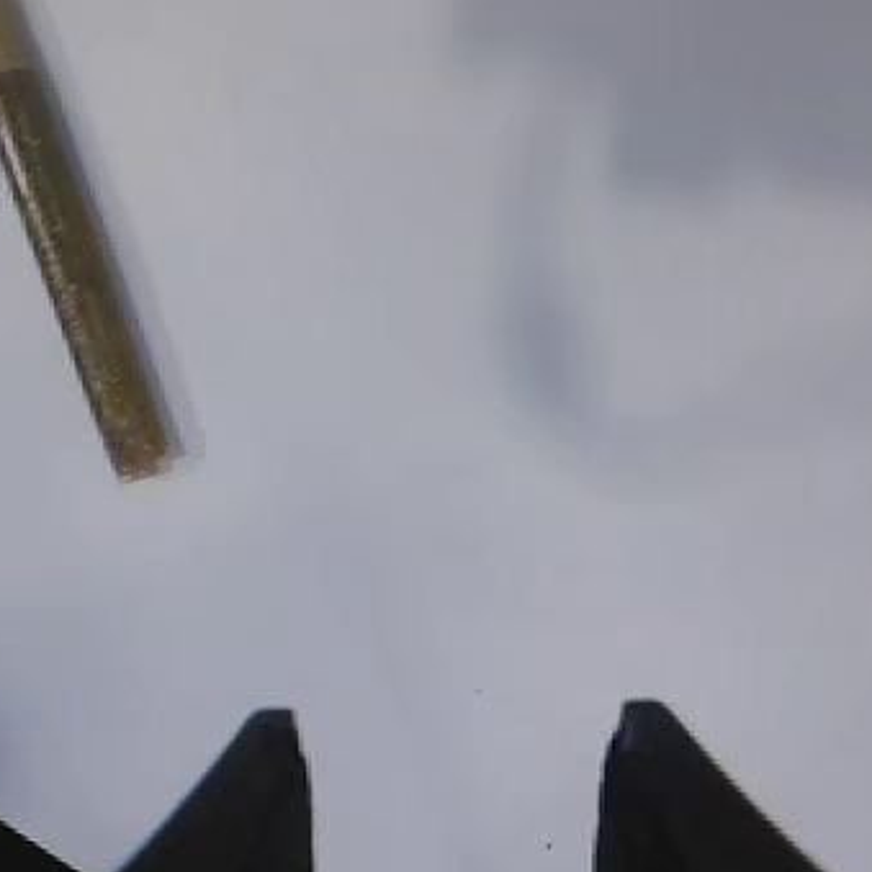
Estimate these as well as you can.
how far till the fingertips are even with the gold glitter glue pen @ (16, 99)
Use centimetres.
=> ~20.2 cm
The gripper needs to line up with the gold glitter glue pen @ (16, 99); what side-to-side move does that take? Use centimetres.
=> left: 9.4 cm
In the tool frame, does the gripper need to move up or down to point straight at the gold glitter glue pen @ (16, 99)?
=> up
